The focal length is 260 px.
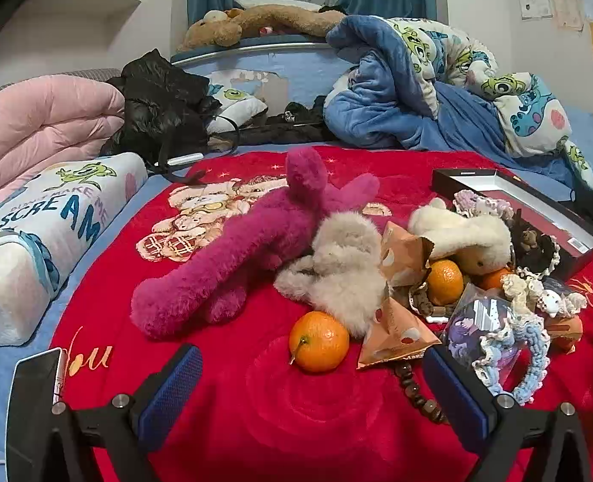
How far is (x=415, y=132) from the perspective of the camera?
786 mm

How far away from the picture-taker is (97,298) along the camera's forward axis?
0.669 feet

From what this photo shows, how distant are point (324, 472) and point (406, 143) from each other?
0.92 m

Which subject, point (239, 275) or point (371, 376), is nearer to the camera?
point (371, 376)

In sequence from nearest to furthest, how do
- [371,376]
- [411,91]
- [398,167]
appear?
[371,376] < [398,167] < [411,91]

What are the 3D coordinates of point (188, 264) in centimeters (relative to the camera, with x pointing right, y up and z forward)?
(-7.3, -1.4, 16.5)

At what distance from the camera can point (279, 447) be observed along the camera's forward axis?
4.13 inches

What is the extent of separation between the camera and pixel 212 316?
0.17 m

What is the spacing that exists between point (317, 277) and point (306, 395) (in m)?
0.08

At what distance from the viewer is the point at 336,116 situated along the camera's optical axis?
0.81 m

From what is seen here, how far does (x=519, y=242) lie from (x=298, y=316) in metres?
0.22

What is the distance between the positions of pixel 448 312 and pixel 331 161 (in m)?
0.49

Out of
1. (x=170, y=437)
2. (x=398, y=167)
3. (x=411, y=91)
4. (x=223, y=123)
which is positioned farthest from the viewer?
(x=223, y=123)

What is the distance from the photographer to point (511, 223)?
0.19 metres

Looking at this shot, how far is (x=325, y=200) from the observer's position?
222 mm

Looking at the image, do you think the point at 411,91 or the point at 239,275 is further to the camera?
the point at 411,91

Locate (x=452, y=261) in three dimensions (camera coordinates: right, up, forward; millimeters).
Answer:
(130, -14, 189)

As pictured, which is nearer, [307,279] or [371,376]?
[371,376]

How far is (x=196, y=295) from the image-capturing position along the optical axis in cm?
15.9

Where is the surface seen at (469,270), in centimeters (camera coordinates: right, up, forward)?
(15.4, -2.3, 19.6)

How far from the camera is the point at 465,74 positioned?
0.84m

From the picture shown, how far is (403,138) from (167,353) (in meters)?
0.90

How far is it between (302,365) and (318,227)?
11.0 cm
